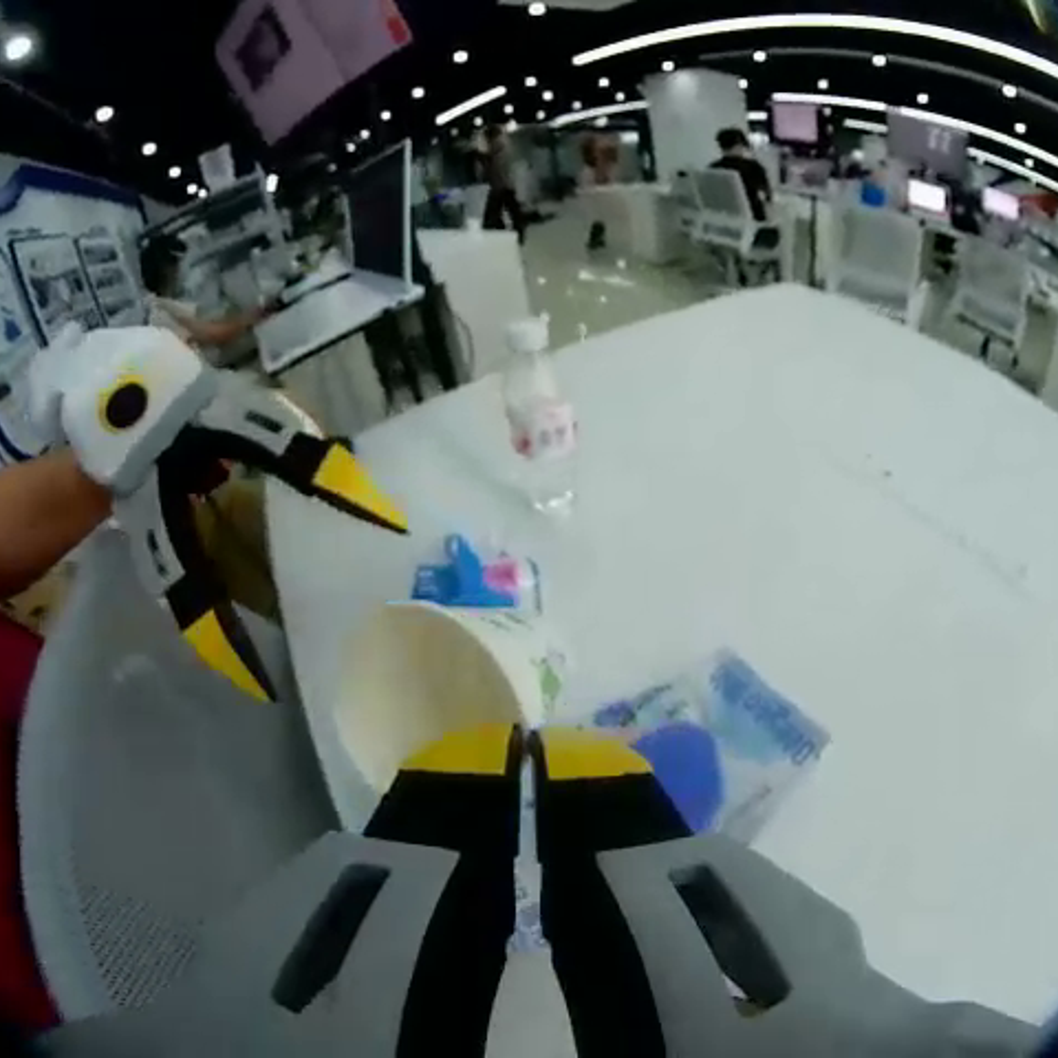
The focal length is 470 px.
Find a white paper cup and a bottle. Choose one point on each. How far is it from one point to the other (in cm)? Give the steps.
White paper cup: at (433, 671), depth ≈ 13.7 cm
Bottle: at (541, 417), depth ≈ 37.2 cm
Difference in the image plane ≈ 13.6 cm
Depth difference = 37.2 − 13.7 = 23.5 cm
Total distance = √(difference in the image plane² + depth difference²) = √(13.6² + 23.5²) = 27.2 cm
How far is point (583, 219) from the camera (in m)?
4.43
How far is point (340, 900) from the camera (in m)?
0.04
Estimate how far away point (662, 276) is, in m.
3.48
